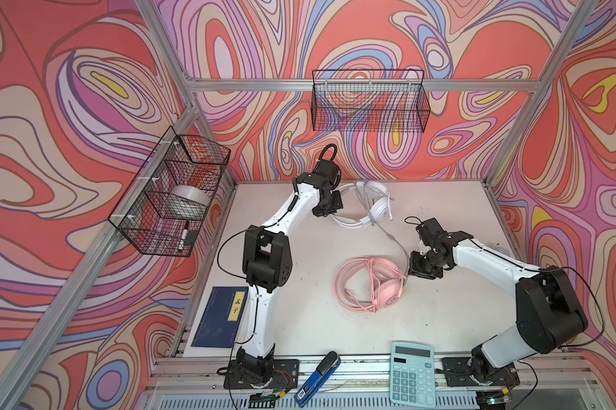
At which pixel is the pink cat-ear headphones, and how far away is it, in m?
(387, 281), 0.828 m
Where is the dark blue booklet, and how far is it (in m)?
(219, 321), 0.830 m
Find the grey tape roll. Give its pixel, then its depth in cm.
(192, 202), 71.3 cm
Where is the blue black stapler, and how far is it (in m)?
(332, 360), 0.722 m
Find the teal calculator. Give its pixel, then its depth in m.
(412, 365), 0.742 m
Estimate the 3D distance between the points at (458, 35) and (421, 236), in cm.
64.5
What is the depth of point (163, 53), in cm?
81.8
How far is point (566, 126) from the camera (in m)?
0.843
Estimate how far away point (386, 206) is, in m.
0.890
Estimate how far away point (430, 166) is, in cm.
123.0
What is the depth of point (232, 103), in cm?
98.9
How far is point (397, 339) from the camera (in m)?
0.813
